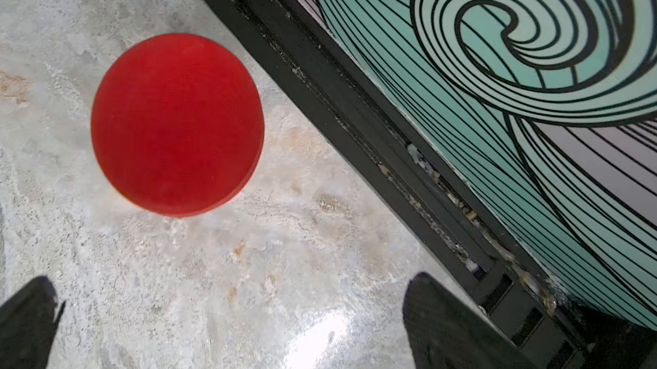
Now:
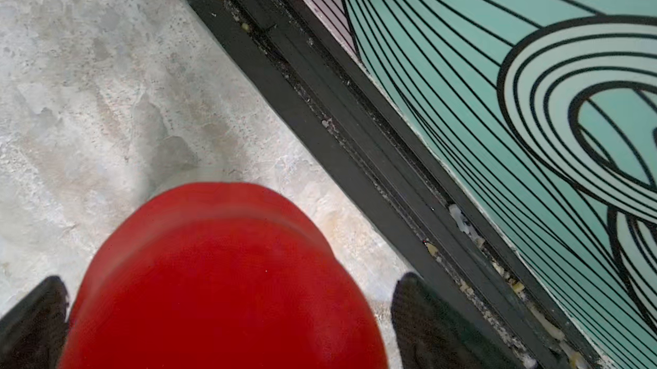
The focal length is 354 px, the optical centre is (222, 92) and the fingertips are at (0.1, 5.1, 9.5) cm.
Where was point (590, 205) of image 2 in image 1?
[493, 115]
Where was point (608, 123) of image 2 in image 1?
[478, 36]
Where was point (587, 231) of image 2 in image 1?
[501, 142]
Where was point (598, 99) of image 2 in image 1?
[466, 18]
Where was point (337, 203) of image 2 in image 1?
[298, 121]
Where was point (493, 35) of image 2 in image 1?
out of view
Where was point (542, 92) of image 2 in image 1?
[437, 22]
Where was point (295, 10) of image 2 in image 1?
out of view
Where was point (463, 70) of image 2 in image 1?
[389, 16]
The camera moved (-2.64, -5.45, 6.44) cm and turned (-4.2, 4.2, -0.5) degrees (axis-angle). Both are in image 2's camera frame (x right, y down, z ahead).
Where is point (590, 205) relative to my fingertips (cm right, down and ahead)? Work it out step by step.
Match in image 1: (493, 115)
Lens distortion: small
With the camera's turn undone = (493, 115) rotated by (4.2, -4.2, 0.5) degrees = (453, 91)
Shift in x = 453 - 590 = -137 px
Pixels from centre = 453 - 222 = 231 px
Depth = (focal length * move right - pixels from centre * move ahead) / shift = (354 * (-2.64) - 231 * 6.44) / (-137) = (-934.56 - 1487.64) / (-137) = -2422.2 / (-137) = 17.7 cm
Right of the camera ≈ 18.4 cm
Down from the camera ≈ 5.3 cm
From the fingertips = (right, down, depth) - fingertips = (18.4, 5.3, 17.7) - (0.1, 5.1, 9.5) = (18.3, 0.2, 8.2) cm
Would closing now pinch that exact spot? no
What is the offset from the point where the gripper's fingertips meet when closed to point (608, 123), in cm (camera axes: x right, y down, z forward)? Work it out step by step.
Match in image 1: (478, 36)
Lens distortion: small
With the camera's turn undone = (478, 36) rotated by (4.2, -4.2, 0.5) degrees = (444, 14)
Shift in x = 444 - 608 = -164 px
Pixels from centre = 444 - 222 = 222 px
Depth = (focal length * move right - pixels from centre * move ahead) / shift = (354 * (-2.64) - 222 * 6.44) / (-164) = (-934.56 - 1429.68) / (-164) = -2364.24 / (-164) = 14.4 cm
Right of the camera = (x - centre x) * depth / focal length = (608 - 222) * 14.4 / 354 = 15.7 cm
Down from the camera = (y - centre y) * depth / focal length = (123 - 92) * 14.4 / 354 = 1.3 cm
From the fingertips = (right, down, depth) - fingertips = (15.7, 1.3, 14.4) - (0.1, 5.1, 9.5) = (15.6, -3.8, 4.9) cm
Would closing now pinch that exact spot? no
